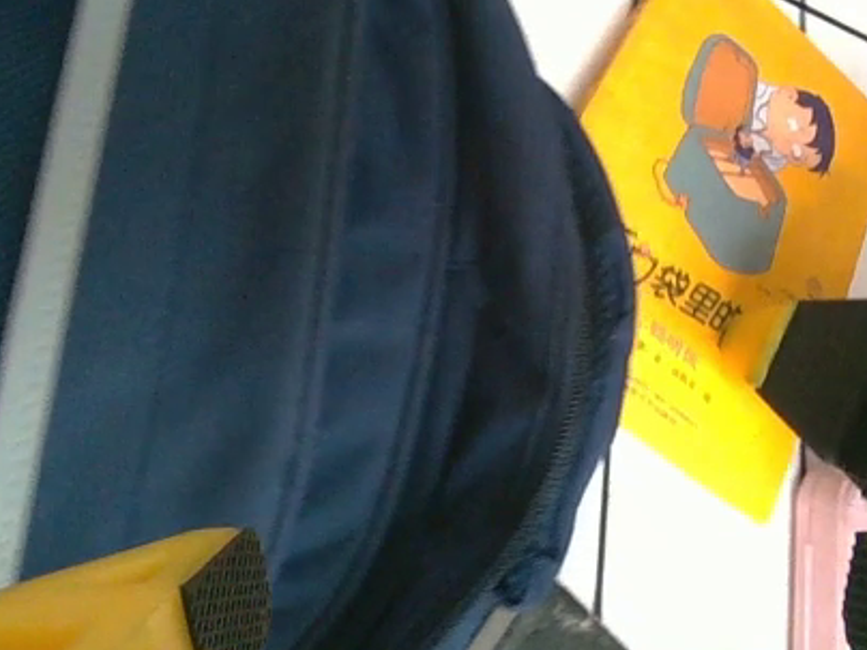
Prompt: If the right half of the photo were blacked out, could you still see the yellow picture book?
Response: no

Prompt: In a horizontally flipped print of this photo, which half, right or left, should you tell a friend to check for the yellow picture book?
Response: left

